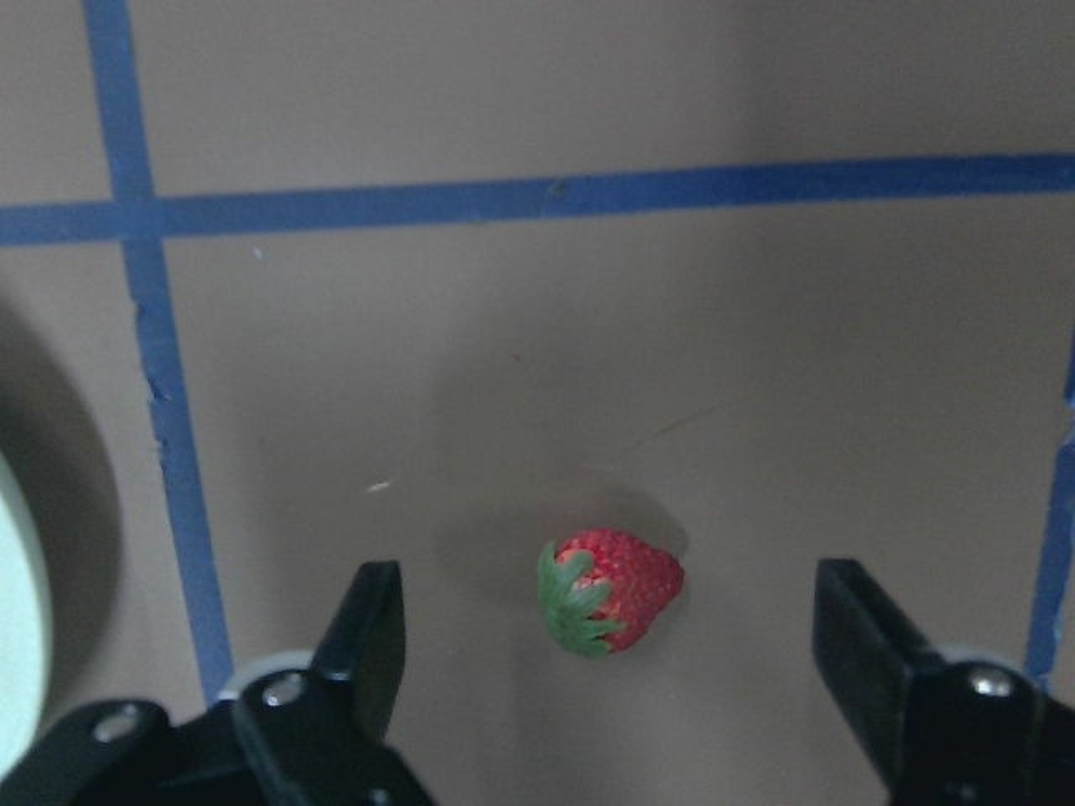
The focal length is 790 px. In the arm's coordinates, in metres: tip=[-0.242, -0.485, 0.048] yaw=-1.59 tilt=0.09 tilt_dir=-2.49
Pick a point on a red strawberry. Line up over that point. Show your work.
Red strawberry: at (607, 583)
Going straight down, the gripper lands at: (586, 491)
Gap right in the picture ≈ 0.003 m
Gap up in the picture ≈ -0.017 m
Picture right, in the arm's axes = (cos(yaw), sin(yaw)) = (cos(-1.59), sin(-1.59)) = (-0.019, -1.000)
Picture up, in the arm's axes = (-sin(yaw), cos(yaw)) = (1.000, -0.019)
Move = gap right · picture right + gap up · picture up = 0.003 · (-0.019, -1.000) + (-0.017) · (1.000, -0.019) = (-0.017, -0.003) m
New position = tip + move = (-0.242, -0.485) + (-0.017, -0.003) = (-0.259, -0.488) m
Distance to move = √((-0.017)² + (-0.003)²) = 0.017 m
Already lined up (within 0.02 m)? 0.017 < 0.02, so yes
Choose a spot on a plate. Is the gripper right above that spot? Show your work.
Plate: at (24, 580)
Going straight down, the gripper lands at: (586, 491)
Gap right in the picture ≈ -0.137 m
Gap up in the picture ≈ -0.010 m
Picture right, in the arm's axes = (cos(yaw), sin(yaw)) = (cos(-1.59), sin(-1.59)) = (-0.019, -1.000)
Picture up, in the arm's axes = (-sin(yaw), cos(yaw)) = (1.000, -0.019)
Move = gap right · picture right + gap up · picture up = -0.137 · (-0.019, -1.000) + (-0.010) · (1.000, -0.019) = (-0.007, 0.137) m
New position = tip + move = (-0.242, -0.485) + (-0.007, 0.137) = (-0.249, -0.348) m
Distance to move = √((-0.007)² + 0.137²) = 0.137 m
Lined up (within 0.02 m)? 0.137 ≥ 0.02, so no
